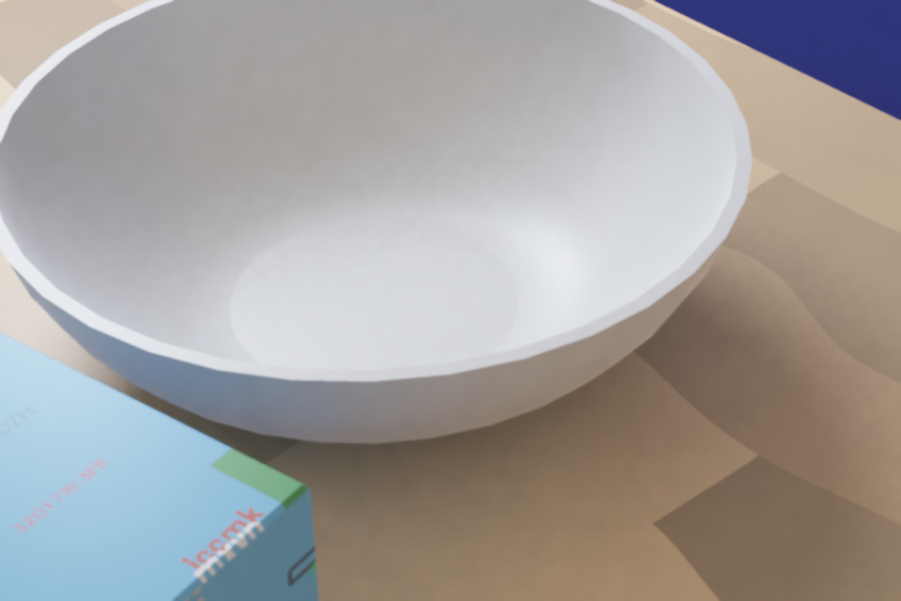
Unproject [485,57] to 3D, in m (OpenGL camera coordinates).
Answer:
(0.008, 0.056, -0.440)

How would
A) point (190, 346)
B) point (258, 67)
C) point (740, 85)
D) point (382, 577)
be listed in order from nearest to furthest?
point (382, 577)
point (190, 346)
point (258, 67)
point (740, 85)

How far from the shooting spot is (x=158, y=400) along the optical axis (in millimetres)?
387

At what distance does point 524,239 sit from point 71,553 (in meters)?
0.190

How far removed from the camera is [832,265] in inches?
16.58

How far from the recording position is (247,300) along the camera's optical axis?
406 mm

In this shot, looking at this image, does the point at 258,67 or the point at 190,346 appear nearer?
the point at 190,346

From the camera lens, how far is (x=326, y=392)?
32.3 centimetres

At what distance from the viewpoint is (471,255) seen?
41.8cm

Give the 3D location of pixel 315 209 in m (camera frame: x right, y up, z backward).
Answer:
(-0.031, 0.021, -0.432)

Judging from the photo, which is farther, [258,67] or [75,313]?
[258,67]

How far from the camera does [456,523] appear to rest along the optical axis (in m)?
0.358

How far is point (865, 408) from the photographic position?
38.2 cm

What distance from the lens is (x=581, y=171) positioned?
1.390ft

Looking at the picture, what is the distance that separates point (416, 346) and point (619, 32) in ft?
0.283

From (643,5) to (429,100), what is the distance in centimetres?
9.9

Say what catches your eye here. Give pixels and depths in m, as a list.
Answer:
- bowl [368,204]: 0.434 m

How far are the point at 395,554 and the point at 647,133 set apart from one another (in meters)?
0.117
